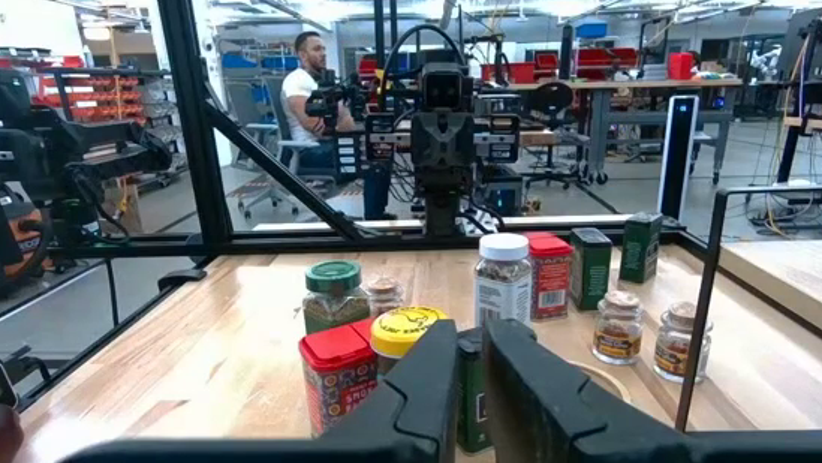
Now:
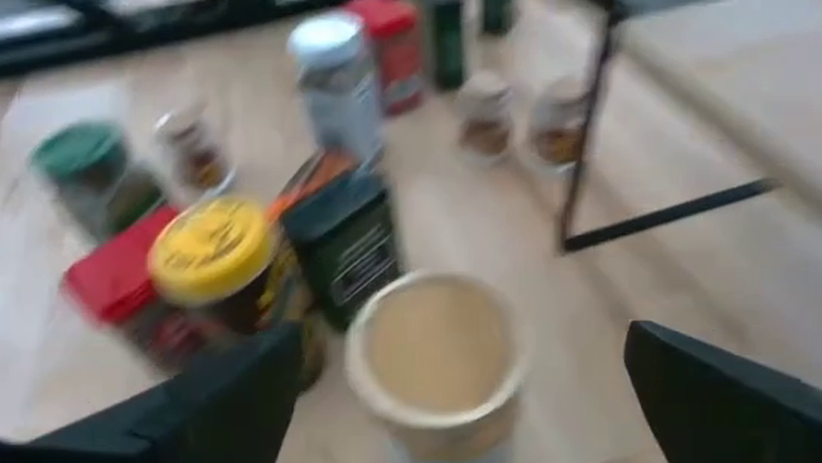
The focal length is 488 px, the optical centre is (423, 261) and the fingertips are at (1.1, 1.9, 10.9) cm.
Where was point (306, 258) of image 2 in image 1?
[463, 366]
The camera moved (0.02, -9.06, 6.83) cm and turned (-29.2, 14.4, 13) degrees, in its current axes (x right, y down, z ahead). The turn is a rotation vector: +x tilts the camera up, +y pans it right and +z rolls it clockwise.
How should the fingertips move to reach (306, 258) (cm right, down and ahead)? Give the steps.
In image 1: (463, 366)
Lens distortion: small
Corrected for the turn = (463, 366) rotated by (29.2, -14.4, -13) degrees = (331, 114)
Disparity in y = 114 - 258 = -144 px
Pixels from centre = 114 - 261 = -147 px
Depth = (focal length * move down - pixels from centre * move ahead) / disparity = (488 * (-9.06) - (-147) * 6.83) / (-144) = (-4421.28 - (-1004.01)) / (-144) = -3417.27 / (-144) = 23.7 cm
Right of the camera = (x - centre x) * depth / focal length = (306 - 423) * 23.7 / 488 = -5.7 cm
Down from the camera = (y - centre y) * depth / focal length = (258 - 261) * 23.7 / 488 = -0.1 cm
Offset = (right, down, depth) - fingertips = (-5.7, -0.1, 23.7) - (1.1, 1.9, 10.9) = (-6.8, -2.0, 12.8) cm
Is that point where the fingertips would close? no
